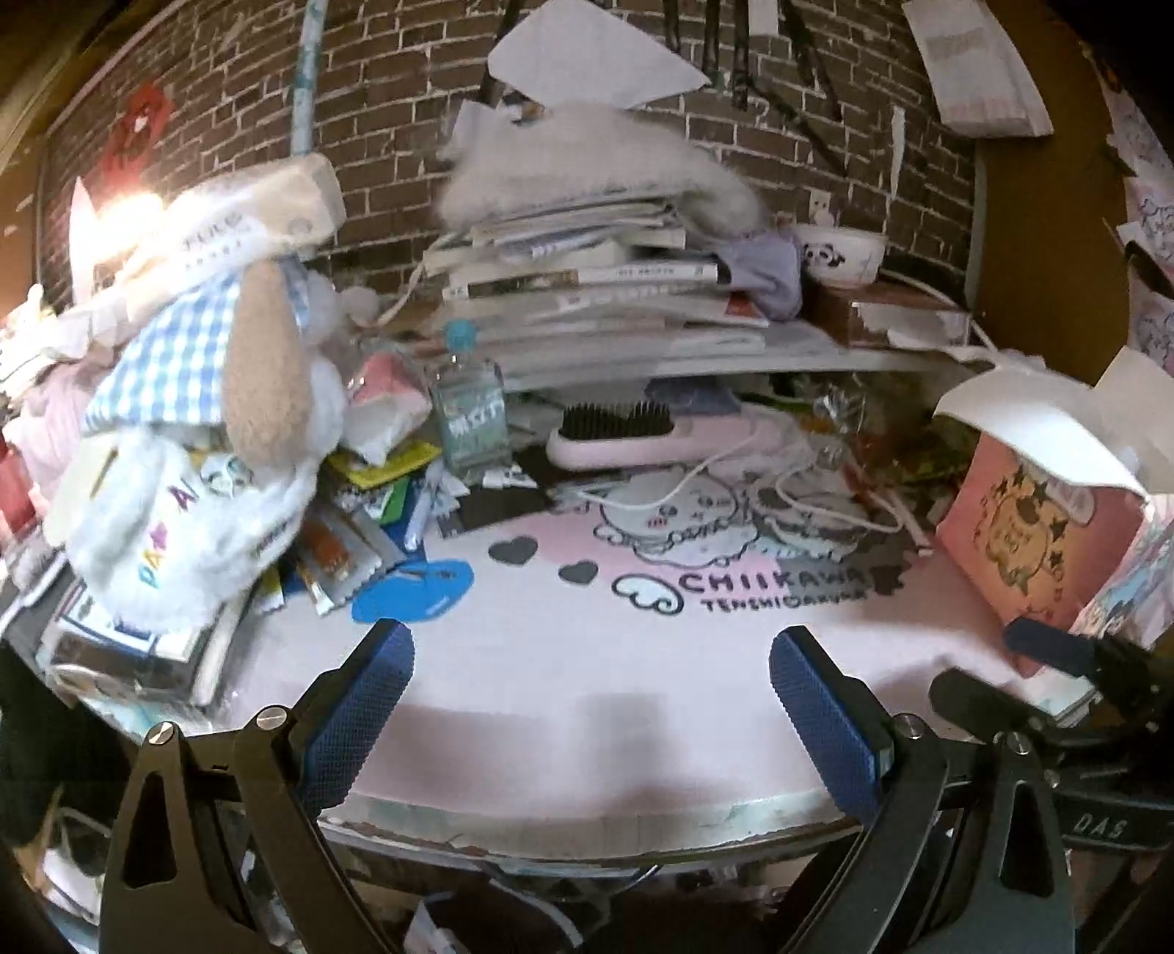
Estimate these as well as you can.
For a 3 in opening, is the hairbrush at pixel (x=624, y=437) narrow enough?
Yes.
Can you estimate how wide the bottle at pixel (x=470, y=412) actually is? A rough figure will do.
It measures about 2 in.
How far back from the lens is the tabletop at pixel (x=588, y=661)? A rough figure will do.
I'd estimate 8 in.
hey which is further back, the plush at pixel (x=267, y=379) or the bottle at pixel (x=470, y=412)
My answer is the bottle.
